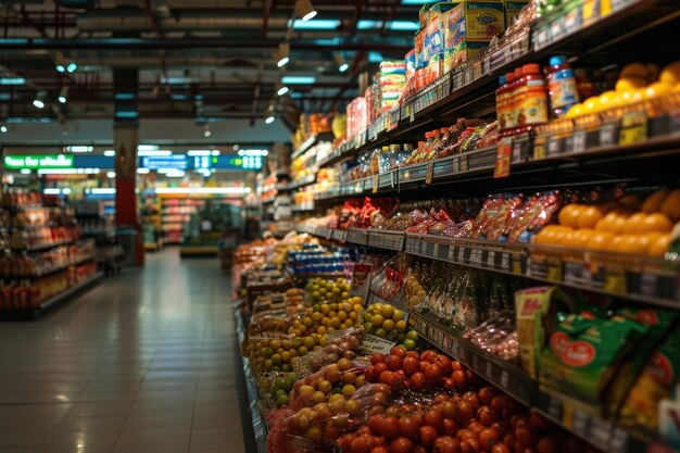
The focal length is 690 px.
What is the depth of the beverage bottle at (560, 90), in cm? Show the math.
Edge pixels: (557, 55), (563, 115)
Actual size ~ 19.3 cm
Size in the image = sqrt((563 - 557)**2 + (115 - 55)**2) = 60 px
Distance = focal length * actual size / size in the image = 690 * 19.3 / 60 = 221.9 cm
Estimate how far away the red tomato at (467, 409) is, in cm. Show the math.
Edge pixels: (466, 401), (466, 421)
Actual size ~ 7.5 cm
Size in the image = 421 - 401 = 20 px
Distance = focal length * actual size / size in the image = 690 * 7.5 / 20 = 258.8 cm
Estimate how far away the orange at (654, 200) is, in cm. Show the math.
Edge pixels: (662, 189), (649, 212)
Actual size ~ 7.4 cm
Size in the image = sqrt((662 - 649)**2 + (212 - 189)**2) = 26 px
Distance = focal length * actual size / size in the image = 690 * 7.4 / 26 = 196.4 cm
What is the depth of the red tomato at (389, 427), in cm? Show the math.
Edge pixels: (389, 416), (389, 438)
Actual size ~ 7.9 cm
Size in the image = 438 - 416 = 22 px
Distance = focal length * actual size / size in the image = 690 * 7.9 / 22 = 247.8 cm
